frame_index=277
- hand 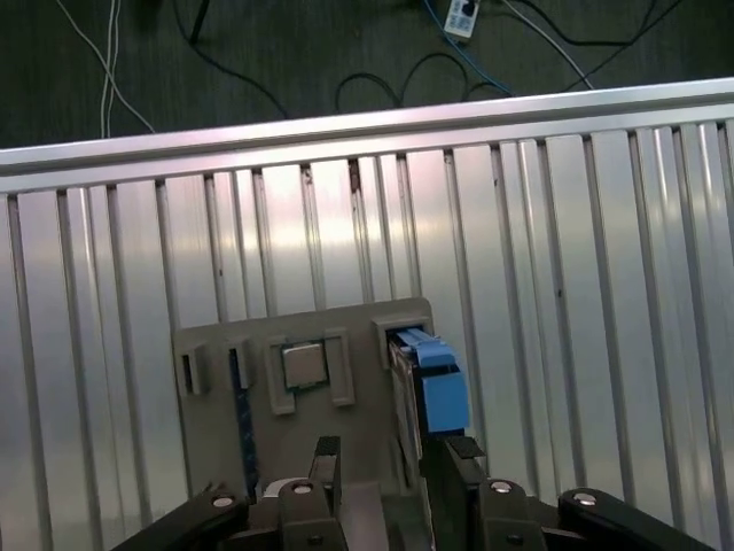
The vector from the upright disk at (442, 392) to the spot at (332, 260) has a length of 18.5 centimeters.
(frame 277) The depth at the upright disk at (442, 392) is 21.5 centimeters.
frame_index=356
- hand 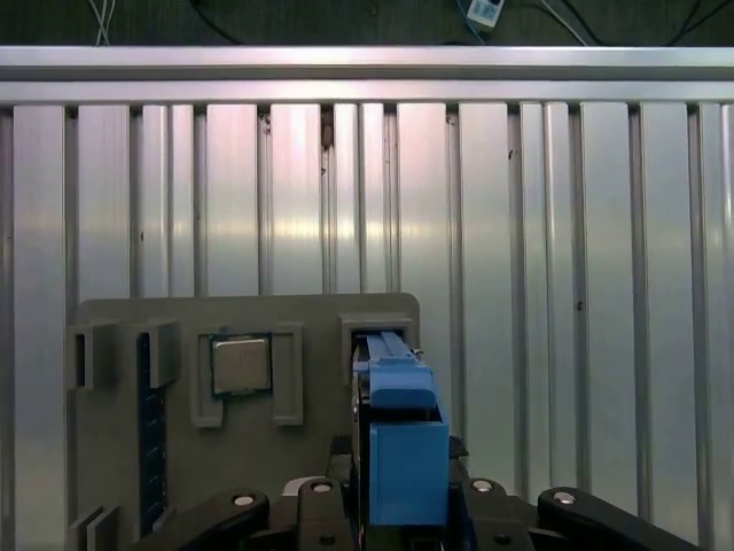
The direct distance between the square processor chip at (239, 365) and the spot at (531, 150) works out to 22.6 centimeters.
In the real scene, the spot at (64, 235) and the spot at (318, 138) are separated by 17.0 centimeters, point to point.
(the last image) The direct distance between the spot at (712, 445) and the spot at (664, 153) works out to 19.2 centimeters.
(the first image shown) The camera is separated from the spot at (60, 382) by 36.5 centimeters.
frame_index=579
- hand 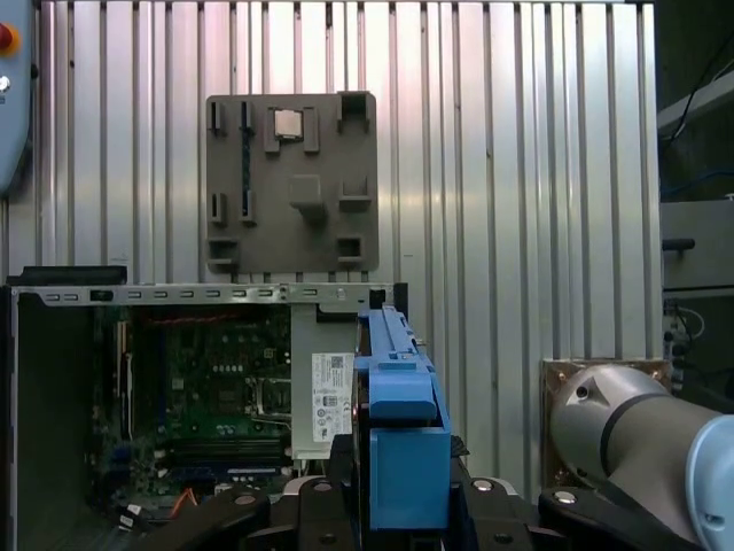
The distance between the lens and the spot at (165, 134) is 55.9 centimeters.
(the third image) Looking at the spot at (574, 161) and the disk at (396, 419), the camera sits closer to the disk at (396, 419).
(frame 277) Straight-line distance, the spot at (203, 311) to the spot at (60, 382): 12.9 centimeters.
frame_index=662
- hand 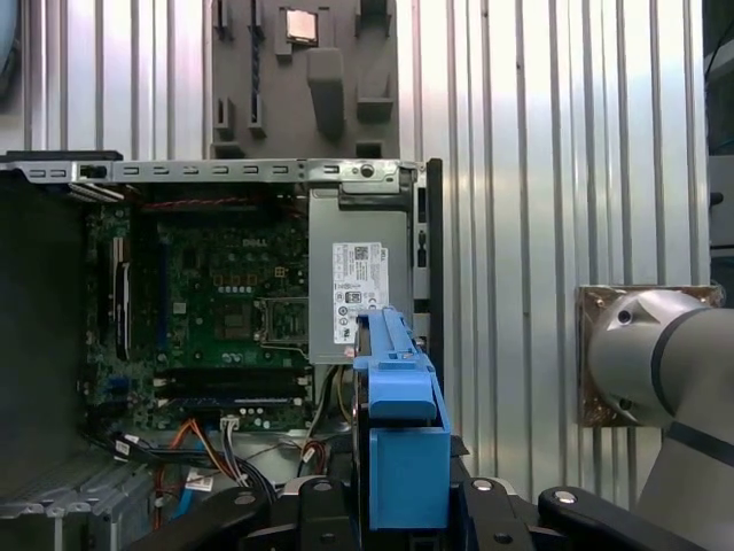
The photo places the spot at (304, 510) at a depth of 10.2 centimeters.
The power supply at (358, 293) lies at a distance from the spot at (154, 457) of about 25.6 centimeters.
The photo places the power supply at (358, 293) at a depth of 35.2 centimeters.
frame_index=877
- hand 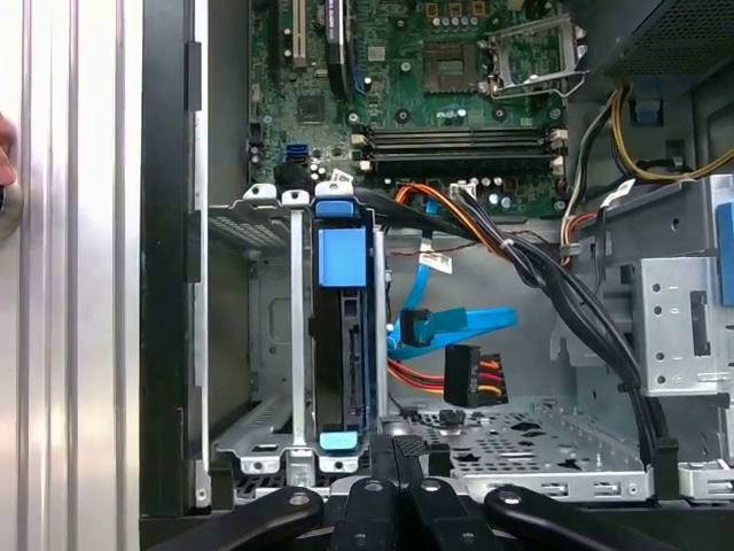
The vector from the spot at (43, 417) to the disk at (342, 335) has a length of 30.6 centimeters.
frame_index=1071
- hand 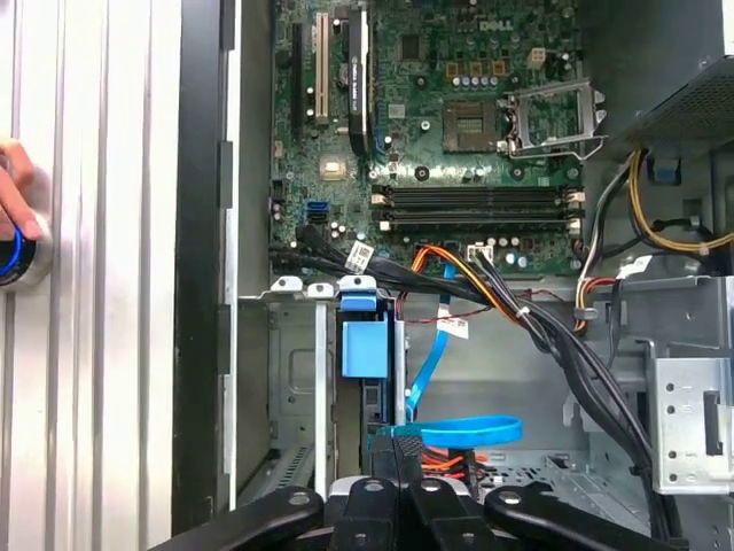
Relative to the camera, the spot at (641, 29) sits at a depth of 28.3 centimeters.
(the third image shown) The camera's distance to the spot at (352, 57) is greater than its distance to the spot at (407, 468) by 45.2 centimeters.
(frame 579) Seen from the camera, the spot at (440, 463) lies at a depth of 11.7 centimeters.
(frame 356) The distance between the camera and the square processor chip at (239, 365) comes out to 26.5 centimeters.
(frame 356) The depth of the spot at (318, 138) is 28.7 centimeters.
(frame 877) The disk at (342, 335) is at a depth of 21.0 centimeters.
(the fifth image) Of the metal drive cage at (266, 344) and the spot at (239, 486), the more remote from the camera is the metal drive cage at (266, 344).
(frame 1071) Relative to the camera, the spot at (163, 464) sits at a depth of 37.7 centimeters.
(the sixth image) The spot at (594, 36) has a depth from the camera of 34.5 centimeters.
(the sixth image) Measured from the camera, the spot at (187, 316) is 20.3 centimeters away.
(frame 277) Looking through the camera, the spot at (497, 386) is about 37.7 centimeters away.
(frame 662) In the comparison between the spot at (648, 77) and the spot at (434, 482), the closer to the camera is the spot at (434, 482).
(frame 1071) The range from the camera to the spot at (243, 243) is 27.5 centimeters.
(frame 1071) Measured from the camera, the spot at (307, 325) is 37.3 centimeters away.
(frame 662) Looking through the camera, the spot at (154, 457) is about 42.2 centimeters away.
